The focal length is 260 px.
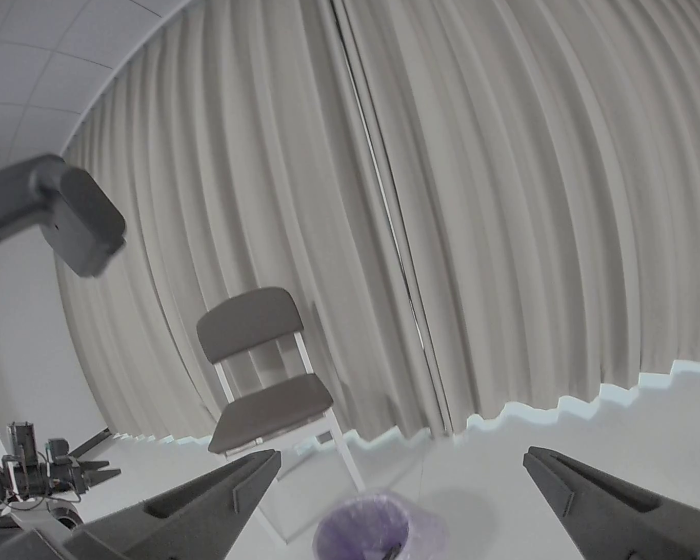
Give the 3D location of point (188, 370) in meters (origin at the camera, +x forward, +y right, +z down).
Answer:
(1.430, -0.979, 0.498)

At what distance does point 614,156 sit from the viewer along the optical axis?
62.8 cm

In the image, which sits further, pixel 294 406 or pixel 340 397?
pixel 340 397

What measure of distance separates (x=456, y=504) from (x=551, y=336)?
657mm

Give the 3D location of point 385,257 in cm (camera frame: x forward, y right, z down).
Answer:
(93.1, 12.2, -7.9)

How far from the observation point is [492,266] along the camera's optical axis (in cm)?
85.8

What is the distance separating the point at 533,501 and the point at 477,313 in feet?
2.11

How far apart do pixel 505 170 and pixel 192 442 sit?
2.36m

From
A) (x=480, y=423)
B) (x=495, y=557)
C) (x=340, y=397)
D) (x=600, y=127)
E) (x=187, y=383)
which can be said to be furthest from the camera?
(x=187, y=383)

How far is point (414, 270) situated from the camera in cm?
89.5

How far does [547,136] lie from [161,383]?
8.091 ft

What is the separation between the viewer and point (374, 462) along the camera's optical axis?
915 millimetres

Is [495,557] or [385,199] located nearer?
[495,557]

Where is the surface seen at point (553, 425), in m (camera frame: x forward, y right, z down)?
(0.722, 0.768, 0.539)

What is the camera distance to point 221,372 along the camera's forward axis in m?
0.96

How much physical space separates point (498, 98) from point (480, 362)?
3.140 feet

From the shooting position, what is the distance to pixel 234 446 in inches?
23.60

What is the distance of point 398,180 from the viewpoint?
2.885 feet

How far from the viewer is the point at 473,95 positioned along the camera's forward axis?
802mm

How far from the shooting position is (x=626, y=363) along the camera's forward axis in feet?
2.13

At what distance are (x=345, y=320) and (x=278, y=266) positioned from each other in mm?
376

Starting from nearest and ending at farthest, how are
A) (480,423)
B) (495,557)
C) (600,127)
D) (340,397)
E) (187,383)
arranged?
(495,557) < (600,127) < (480,423) < (340,397) < (187,383)

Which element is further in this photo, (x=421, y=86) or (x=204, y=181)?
(x=204, y=181)
